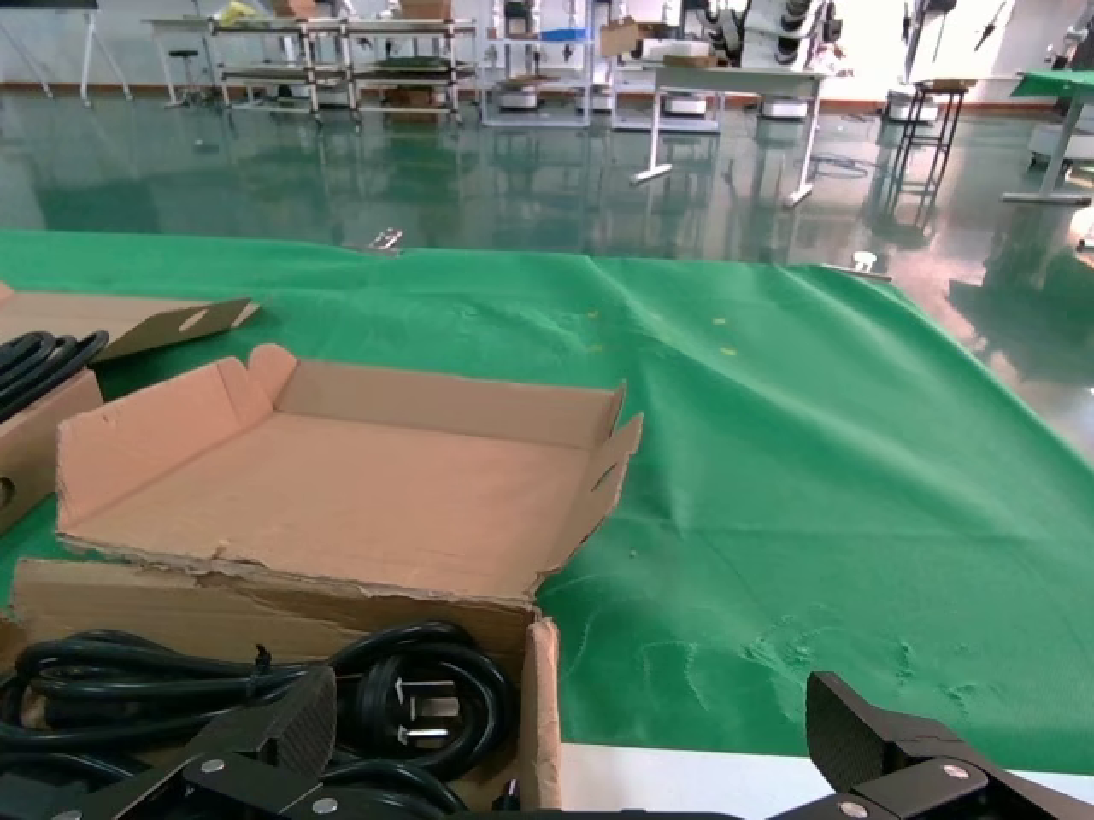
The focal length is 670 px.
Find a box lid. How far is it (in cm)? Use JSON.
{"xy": [370, 477], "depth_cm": 37.3}
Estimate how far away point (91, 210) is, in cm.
329.8
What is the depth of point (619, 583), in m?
0.330
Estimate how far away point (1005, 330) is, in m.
2.206
